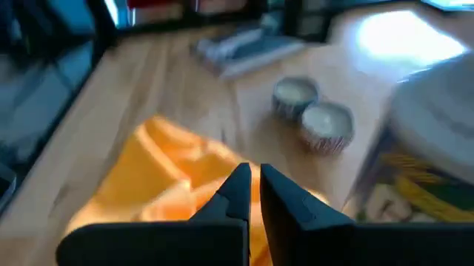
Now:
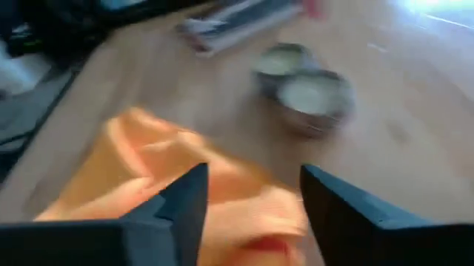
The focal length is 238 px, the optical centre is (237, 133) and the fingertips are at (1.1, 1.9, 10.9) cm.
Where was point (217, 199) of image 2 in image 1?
[255, 202]
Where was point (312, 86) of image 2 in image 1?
[323, 115]
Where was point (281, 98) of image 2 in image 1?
[300, 122]
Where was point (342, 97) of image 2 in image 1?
[348, 126]
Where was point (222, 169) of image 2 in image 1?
[256, 176]
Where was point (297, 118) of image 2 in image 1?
[313, 139]
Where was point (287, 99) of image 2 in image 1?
[305, 124]
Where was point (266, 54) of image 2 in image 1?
[280, 84]
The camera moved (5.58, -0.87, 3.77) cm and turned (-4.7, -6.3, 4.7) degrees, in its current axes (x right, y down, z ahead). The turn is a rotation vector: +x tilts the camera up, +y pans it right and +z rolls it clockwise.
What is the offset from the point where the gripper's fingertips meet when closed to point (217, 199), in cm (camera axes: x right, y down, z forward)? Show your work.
In image 1: (255, 202)
Lens distortion: small
With the camera's turn undone = (255, 202) rotated by (4.7, 6.3, -4.7) degrees = (286, 179)
Parallax in x = 286 - 217 = 69 px
Pixels from centre = 286 - 237 = 49 px
Depth = (focal length × move right - pixels from centre × move ahead) / parallax = (238 × 5.58 - 49 × 3.77) / 69 = (1328.04 - 184.73) / 69 = 1143.31 / 69 = 16.6 cm
Right of the camera = (x - centre x) × depth / focal length = (217 - 237) × 16.6 / 238 = -1.4 cm
Down from the camera = (y - centre y) × depth / focal length = (199 - 133) × 16.6 / 238 = 4.6 cm
From the fingertips = (right, down, depth) - fingertips = (-1.4, 4.6, 16.6) - (1.1, 1.9, 10.9) = (-2.5, 2.7, 5.7) cm
Between the fingers? no
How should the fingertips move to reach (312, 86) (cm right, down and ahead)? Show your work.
In image 1: (323, 115)
Lens distortion: small
With the camera's turn undone = (323, 115) rotated by (4.7, 6.3, -4.7) degrees = (352, 85)
Parallax in x = 352 - 312 = 40 px
Pixels from centre = 352 - 237 = 115 px
Depth = (focal length × move right - pixels from centre × move ahead) / parallax = (238 × 5.58 - 115 × 3.77) / 40 = (1328.04 - 433.55) / 40 = 894.49 / 40 = 22.4 cm
Right of the camera = (x - centre x) × depth / focal length = (312 - 237) × 22.4 / 238 = 7.1 cm
Down from the camera = (y - centre y) × depth / focal length = (86 - 133) × 22.4 / 238 = -4.4 cm
From the fingertips = (right, down, depth) - fingertips = (7.1, -4.4, 22.4) - (1.1, 1.9, 10.9) = (6.0, -6.3, 11.5) cm
Between the fingers? no
